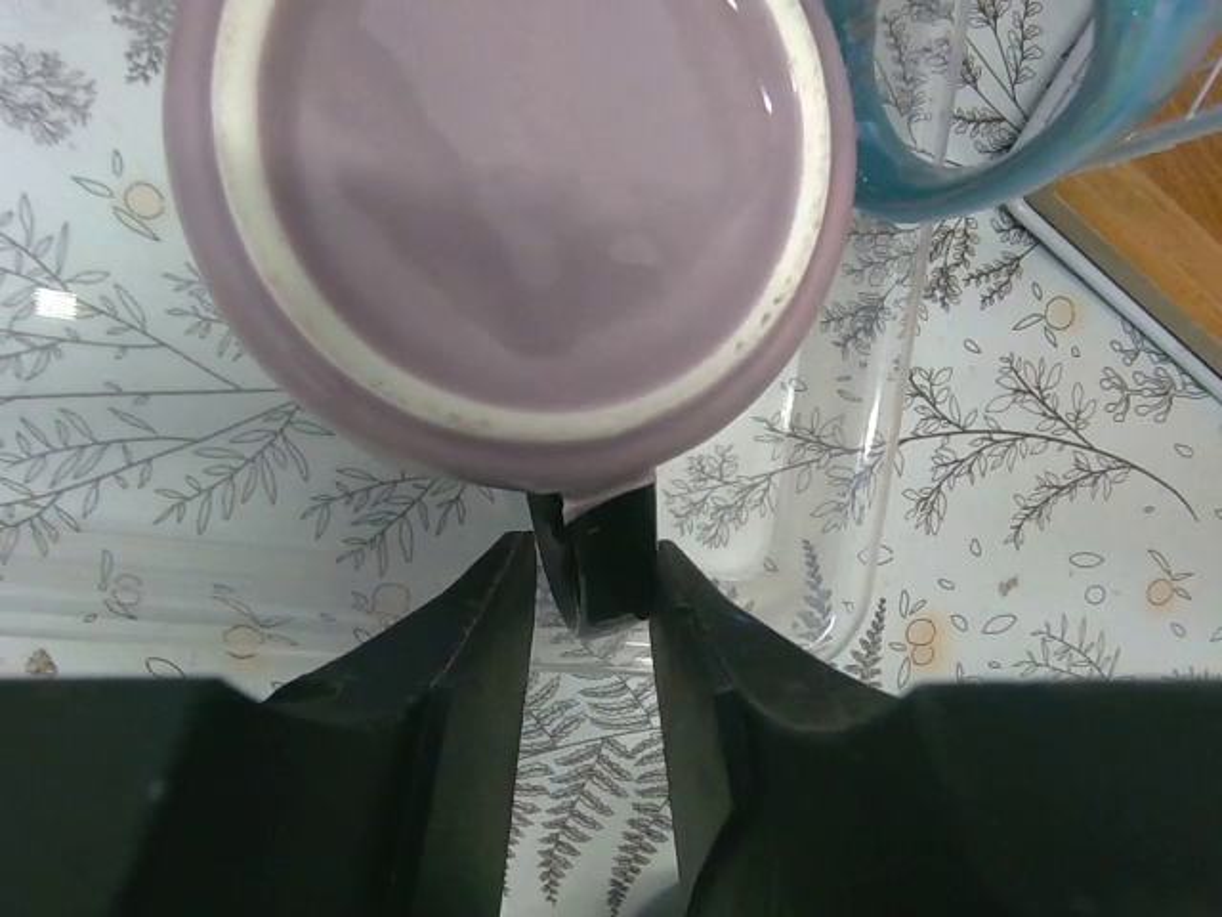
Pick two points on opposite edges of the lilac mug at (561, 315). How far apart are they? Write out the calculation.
Actual span ≈ 8.3 cm
Endpoints: (226, 315), (816, 315)
Span in the image = 816 − 226 = 590 px
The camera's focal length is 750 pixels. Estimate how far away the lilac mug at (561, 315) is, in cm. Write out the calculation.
Distance = focal length × actual span / span in the image = 750 × 8.3 / 590 = 10.6 cm
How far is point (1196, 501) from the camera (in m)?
0.215
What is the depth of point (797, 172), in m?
0.105
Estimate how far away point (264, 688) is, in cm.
17.1
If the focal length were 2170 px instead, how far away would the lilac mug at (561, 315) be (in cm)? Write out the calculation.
Distance = focal length × actual span / span in the image = 2170 × 8.3 / 590 = 30.5 cm
